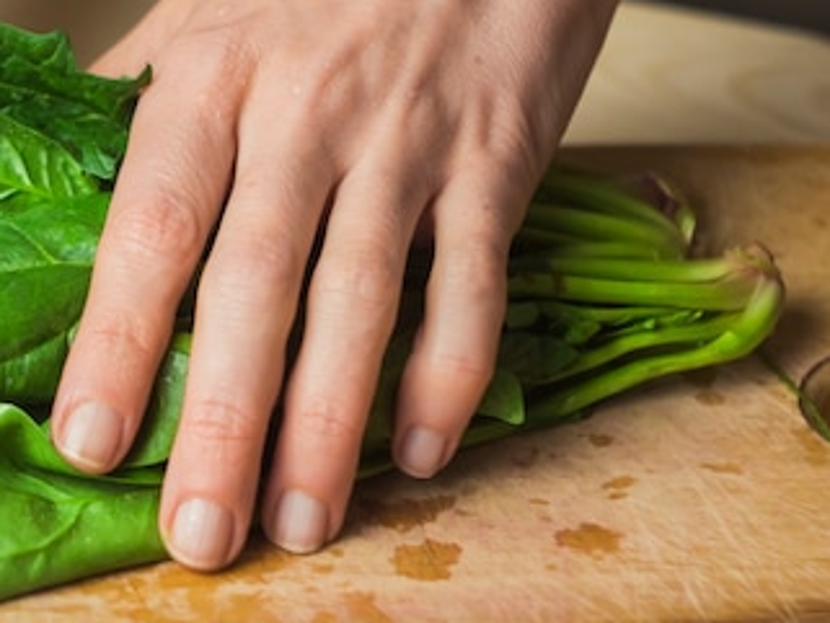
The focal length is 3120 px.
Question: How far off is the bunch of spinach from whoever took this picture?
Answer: Roughly 0.602 m from the viewpoint.

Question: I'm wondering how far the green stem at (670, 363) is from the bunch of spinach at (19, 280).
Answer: Somewhere around 0.140 m.

